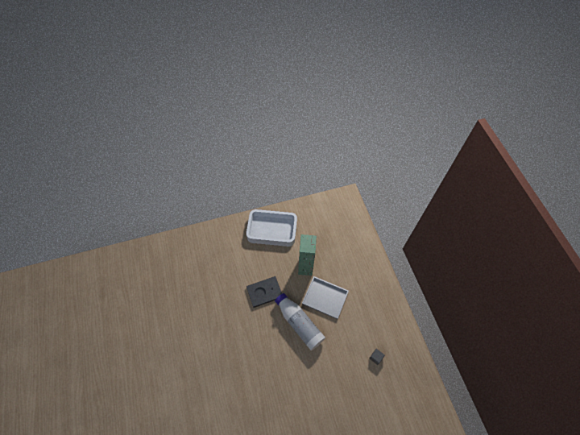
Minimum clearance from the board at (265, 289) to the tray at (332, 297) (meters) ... 0.048
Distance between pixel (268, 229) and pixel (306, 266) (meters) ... 0.169
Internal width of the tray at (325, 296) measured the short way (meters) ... 0.069
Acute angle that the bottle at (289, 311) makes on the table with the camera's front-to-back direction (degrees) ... 39
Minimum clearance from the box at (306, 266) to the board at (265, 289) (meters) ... 0.055
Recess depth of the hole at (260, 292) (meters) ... 0.005
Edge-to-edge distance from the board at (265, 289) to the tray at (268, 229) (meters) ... 0.087
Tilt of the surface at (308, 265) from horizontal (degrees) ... 90
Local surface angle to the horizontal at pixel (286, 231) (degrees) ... 0
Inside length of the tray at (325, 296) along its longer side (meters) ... 0.086
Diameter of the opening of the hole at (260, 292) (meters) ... 0.027
